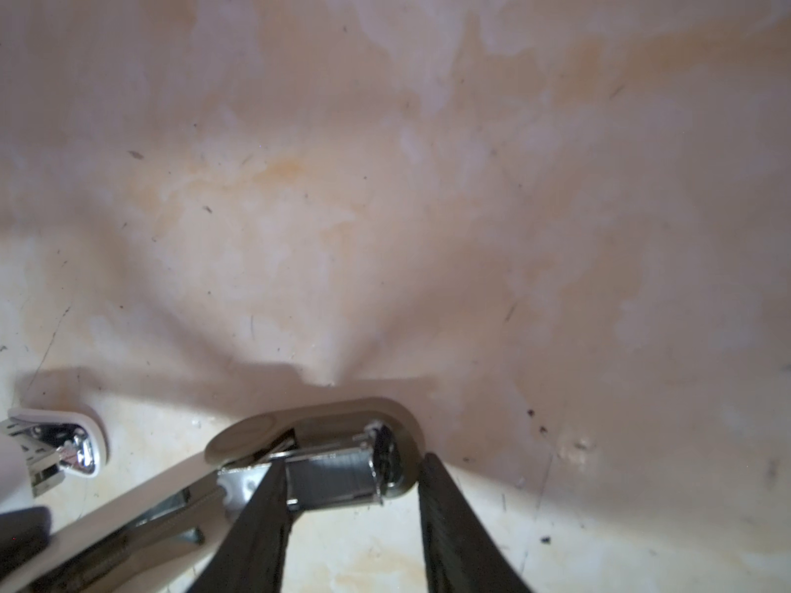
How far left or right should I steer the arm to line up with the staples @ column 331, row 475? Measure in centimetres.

Left by 0.4 cm.

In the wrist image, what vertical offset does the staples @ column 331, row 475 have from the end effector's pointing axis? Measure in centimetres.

Up by 0.3 cm.

